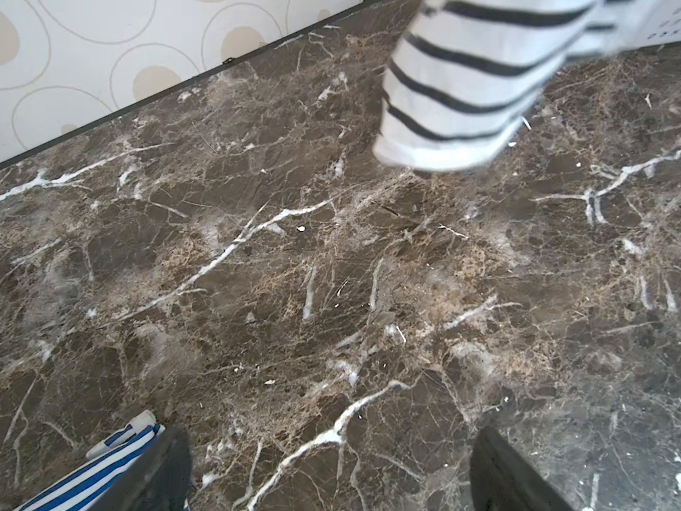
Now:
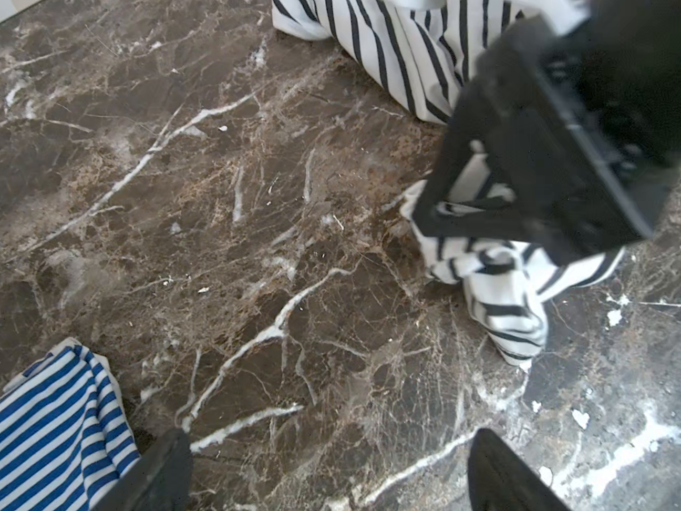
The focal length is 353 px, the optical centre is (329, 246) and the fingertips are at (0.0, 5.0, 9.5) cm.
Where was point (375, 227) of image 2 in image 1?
[437, 344]
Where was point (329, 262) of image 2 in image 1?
[389, 373]
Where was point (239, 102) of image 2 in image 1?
[317, 206]
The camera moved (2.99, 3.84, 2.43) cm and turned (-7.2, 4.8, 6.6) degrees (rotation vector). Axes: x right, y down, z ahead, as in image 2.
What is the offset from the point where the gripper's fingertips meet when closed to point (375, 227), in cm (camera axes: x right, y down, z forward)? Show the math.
Match in image 1: (437, 344)
Lens distortion: small, but non-square pixels can throw off triangulation
Depth by eye ≈ 24.8 cm
Right of the camera = (x - centre x) × depth / focal length = (375 - 329) × 24.8 / 353 = 3.2 cm
Down from the camera = (y - centre y) × depth / focal length = (227 - 246) × 24.8 / 353 = -1.3 cm
From the fingertips = (right, down, depth) - fingertips = (3.2, -1.3, 24.8) - (0.0, 5.0, 9.5) = (3.2, -6.3, 15.3) cm
Between the fingers? no
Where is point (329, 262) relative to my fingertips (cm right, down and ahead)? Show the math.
Match in image 1: (389, 373)
Lens distortion: small, but non-square pixels can throw off triangulation
Depth by eye ≈ 24.3 cm
Right of the camera = (x - centre x) × depth / focal length = (329 - 329) × 24.3 / 353 = 0.0 cm
Down from the camera = (y - centre y) × depth / focal length = (262 - 246) × 24.3 / 353 = 1.1 cm
From the fingertips = (right, down, depth) - fingertips = (0.0, 1.1, 24.3) - (0.0, 5.0, 9.5) = (0.0, -3.9, 14.8) cm
Between the fingers? no
